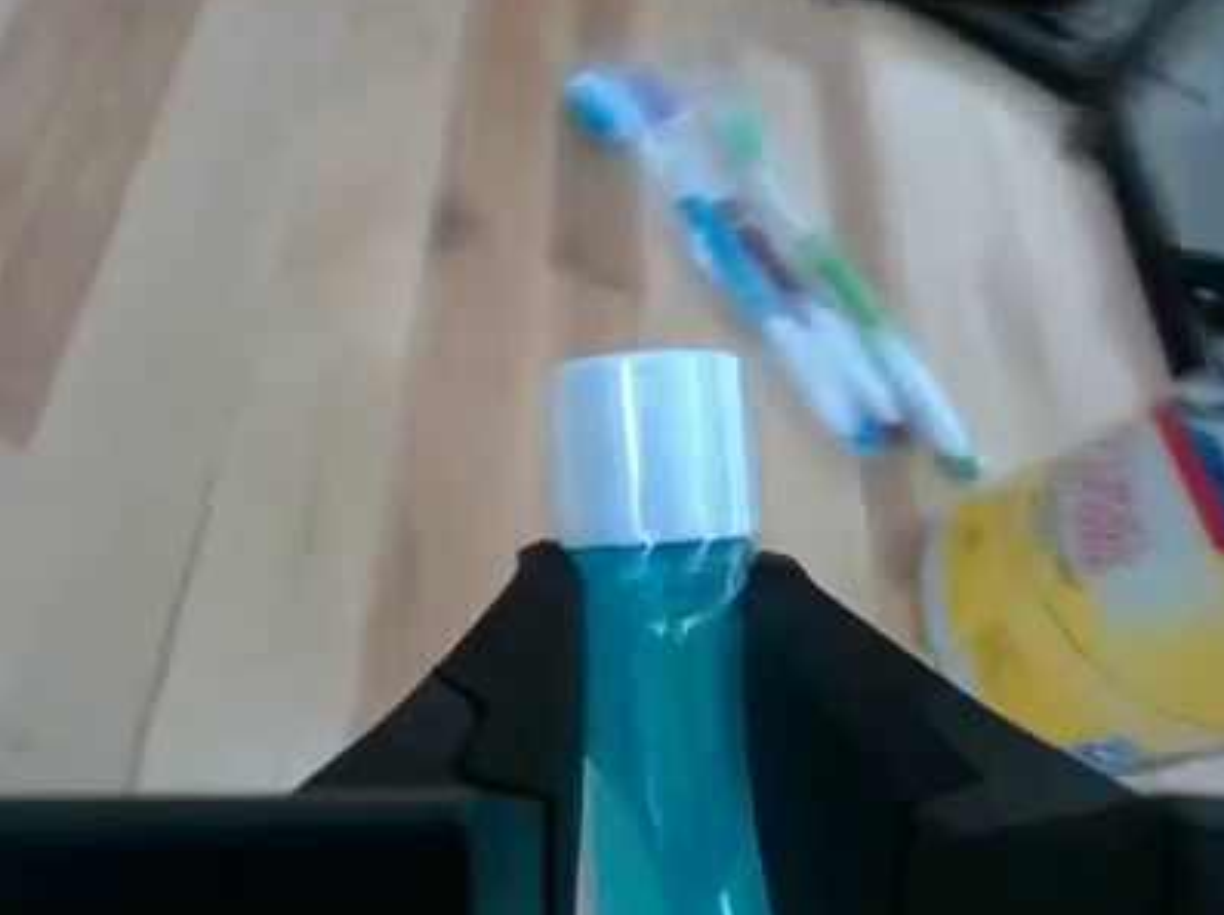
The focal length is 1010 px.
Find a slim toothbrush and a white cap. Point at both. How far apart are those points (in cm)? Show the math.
Slim toothbrush: at (815, 251), depth ≈ 41.2 cm
White cap: at (648, 417), depth ≈ 10.0 cm
Offset across the image ≈ 11.8 cm
Depth offset = 41.2 - 10.0 = 31.2 cm
Distance = √(offset across the image² + depth offset²) = √(11.8² + 31.2²) = 33.4 cm
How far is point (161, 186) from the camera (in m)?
0.29
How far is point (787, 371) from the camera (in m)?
0.38
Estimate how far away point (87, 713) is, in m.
0.22
